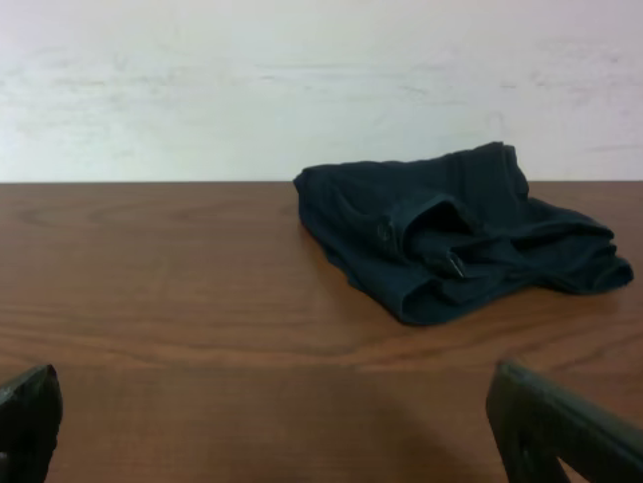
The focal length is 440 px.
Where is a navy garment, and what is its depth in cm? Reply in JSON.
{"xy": [433, 230], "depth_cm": 37.7}
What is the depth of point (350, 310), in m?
0.380
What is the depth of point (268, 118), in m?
0.578
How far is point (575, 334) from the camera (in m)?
0.348
